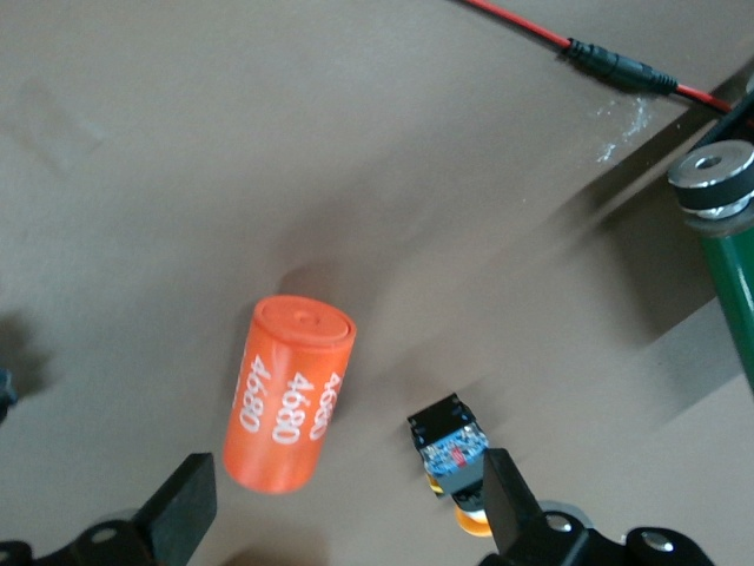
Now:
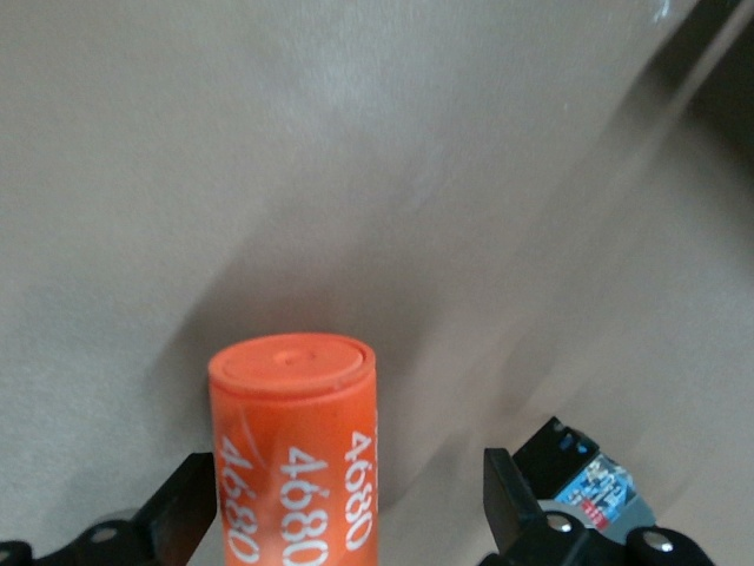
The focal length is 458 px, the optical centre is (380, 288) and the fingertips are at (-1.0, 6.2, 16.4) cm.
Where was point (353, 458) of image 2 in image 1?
[328, 387]
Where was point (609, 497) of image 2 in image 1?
[471, 449]
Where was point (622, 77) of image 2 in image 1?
[566, 191]
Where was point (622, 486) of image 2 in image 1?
[481, 445]
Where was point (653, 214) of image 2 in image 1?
[559, 283]
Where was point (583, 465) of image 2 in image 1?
[461, 426]
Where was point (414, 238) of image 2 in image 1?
[399, 258]
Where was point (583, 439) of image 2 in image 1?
[467, 411]
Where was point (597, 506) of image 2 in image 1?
[462, 453]
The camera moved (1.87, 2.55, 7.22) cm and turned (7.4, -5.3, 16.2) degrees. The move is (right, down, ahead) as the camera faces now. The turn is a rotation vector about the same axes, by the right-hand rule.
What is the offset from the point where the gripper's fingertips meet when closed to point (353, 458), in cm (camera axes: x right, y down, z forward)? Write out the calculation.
Match in image 1: (328, 387)
Lens distortion: small
Corrected for the turn = (328, 387) rotated by (-7.4, 5.3, -16.2) degrees = (408, 455)
Parallax in x = 408 - 353 = 55 px
Pixels from centre = 408 - 380 = 28 px
Depth = (focal length × move right - pixels from centre × move ahead) / parallax = (458 × 1.87 - 28 × 7.22) / 55 = (856.46 - 202.16) / 55 = 654.3 / 55 = 11.9 cm
Right of the camera = (x - centre x) × depth / focal length = (353 - 380) × 11.9 / 458 = -0.7 cm
Down from the camera = (y - centre y) × depth / focal length = (458 - 288) × 11.9 / 458 = 4.4 cm
Offset = (right, down, depth) - fingertips = (-0.7, 4.4, 11.9) - (-1.0, 6.2, 16.4) = (0.3, -1.8, -4.5) cm
Would closing now pinch that exact spot? no
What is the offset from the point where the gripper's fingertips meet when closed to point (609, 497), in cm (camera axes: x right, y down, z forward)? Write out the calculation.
Match in image 1: (471, 449)
Lens distortion: small, but the shift is too small to rely on once the turn is undone
Depth by eye ≈ 15.6 cm
Right of the camera = (x - centre x) × depth / focal length = (609 - 380) × 15.6 / 458 = 7.8 cm
Down from the camera = (y - centre y) × depth / focal length = (497 - 288) × 15.6 / 458 = 7.1 cm
Offset = (right, down, depth) - fingertips = (7.8, 7.1, 15.6) - (-1.0, 6.2, 16.4) = (8.8, 0.9, -0.8) cm
Would closing now pinch that exact spot? no
